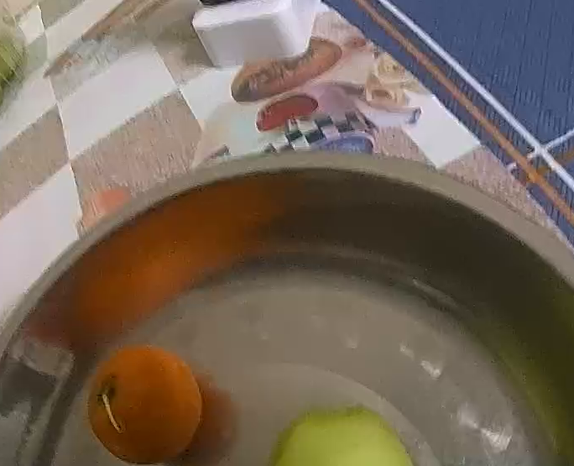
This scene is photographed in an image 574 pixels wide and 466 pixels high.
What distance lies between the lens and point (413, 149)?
0.620 feet

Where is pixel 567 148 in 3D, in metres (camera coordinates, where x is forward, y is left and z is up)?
(0.172, -0.102, 0.037)

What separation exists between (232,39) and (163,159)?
0.065 metres

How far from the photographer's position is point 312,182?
161 millimetres

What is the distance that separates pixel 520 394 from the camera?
0.430ft

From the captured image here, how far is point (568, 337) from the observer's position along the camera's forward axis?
11.8cm

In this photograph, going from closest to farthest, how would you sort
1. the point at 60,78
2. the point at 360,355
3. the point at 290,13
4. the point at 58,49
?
the point at 360,355
the point at 290,13
the point at 60,78
the point at 58,49

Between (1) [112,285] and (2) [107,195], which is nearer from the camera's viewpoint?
(1) [112,285]

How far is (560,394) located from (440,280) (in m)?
0.049

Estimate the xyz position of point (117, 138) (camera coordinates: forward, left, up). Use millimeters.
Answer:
(248, 84, 51)

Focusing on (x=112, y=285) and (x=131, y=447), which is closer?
(x=131, y=447)

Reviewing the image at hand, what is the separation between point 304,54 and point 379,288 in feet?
0.432

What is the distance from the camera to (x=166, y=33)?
284 millimetres

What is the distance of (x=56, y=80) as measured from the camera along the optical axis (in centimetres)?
30.3

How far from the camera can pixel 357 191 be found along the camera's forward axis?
0.509ft

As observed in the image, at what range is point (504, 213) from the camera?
131 millimetres

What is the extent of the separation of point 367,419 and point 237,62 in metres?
0.192

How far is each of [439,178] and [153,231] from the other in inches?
3.72

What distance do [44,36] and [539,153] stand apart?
35.2 centimetres

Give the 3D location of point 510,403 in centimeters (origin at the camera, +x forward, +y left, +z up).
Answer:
(13.2, -6.4, -4.7)

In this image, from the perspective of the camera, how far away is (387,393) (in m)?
0.147

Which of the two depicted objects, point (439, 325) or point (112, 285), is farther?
point (112, 285)

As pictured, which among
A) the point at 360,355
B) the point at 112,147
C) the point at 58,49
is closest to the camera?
the point at 360,355
